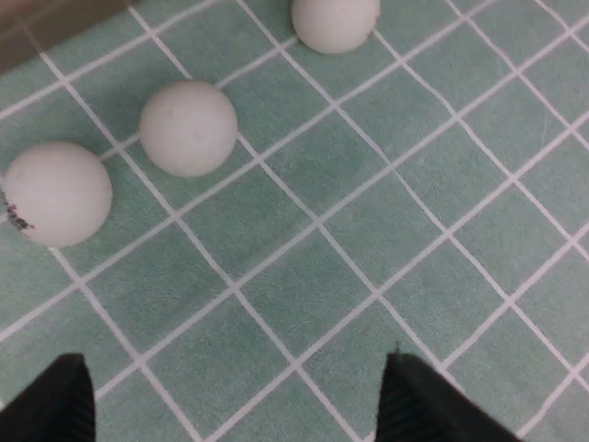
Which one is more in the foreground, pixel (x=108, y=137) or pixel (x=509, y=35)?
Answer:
Pixel (x=108, y=137).
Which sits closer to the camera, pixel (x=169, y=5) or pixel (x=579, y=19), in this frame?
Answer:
Pixel (x=169, y=5).
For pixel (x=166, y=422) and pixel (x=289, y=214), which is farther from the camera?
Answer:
Pixel (x=289, y=214).
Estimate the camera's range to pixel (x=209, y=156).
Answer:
Approx. 26.5 centimeters.
